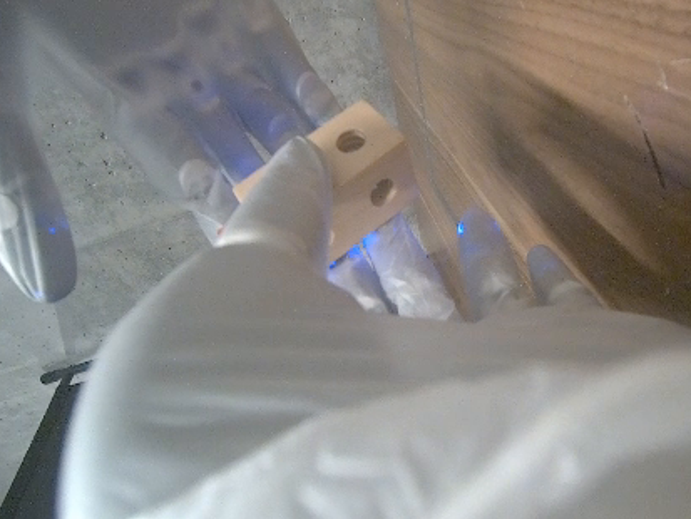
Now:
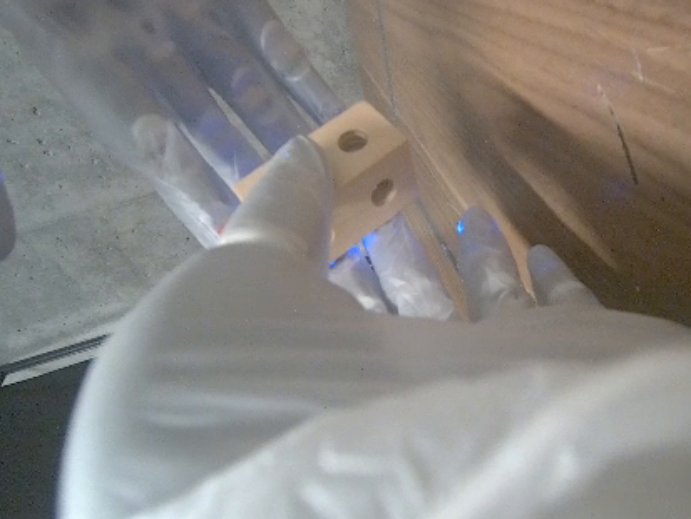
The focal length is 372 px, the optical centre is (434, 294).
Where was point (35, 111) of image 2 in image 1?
[103, 135]
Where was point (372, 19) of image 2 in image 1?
[404, 36]
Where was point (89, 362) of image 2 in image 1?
hidden
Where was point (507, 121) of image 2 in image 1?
[536, 131]
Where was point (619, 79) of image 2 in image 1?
[645, 89]
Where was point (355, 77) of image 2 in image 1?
[387, 92]
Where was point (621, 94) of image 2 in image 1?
[647, 103]
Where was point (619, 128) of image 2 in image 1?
[646, 136]
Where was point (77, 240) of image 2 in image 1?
[135, 252]
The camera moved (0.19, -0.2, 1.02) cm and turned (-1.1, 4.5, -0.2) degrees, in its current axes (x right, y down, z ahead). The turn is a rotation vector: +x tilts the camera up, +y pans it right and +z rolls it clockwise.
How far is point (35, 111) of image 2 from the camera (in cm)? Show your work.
Match in image 1: (103, 135)
Lens distortion: small, but non-square pixels can throw off triangulation
Estimated depth ~ 51.6 cm
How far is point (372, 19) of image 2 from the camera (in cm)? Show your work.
Match in image 1: (404, 36)
Lens distortion: small, but non-square pixels can throw off triangulation
Estimated depth ~ 44.5 cm
